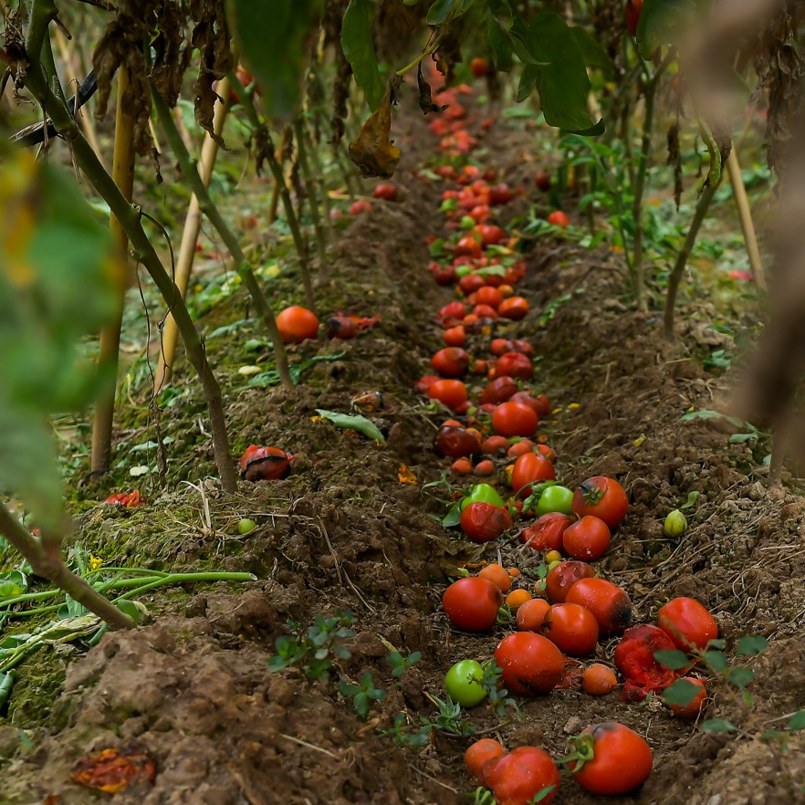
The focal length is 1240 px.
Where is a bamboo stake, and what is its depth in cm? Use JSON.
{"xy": [123, 252], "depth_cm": 149.4}
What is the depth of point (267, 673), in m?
1.113
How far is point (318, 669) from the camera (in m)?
1.162
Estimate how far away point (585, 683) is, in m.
1.296
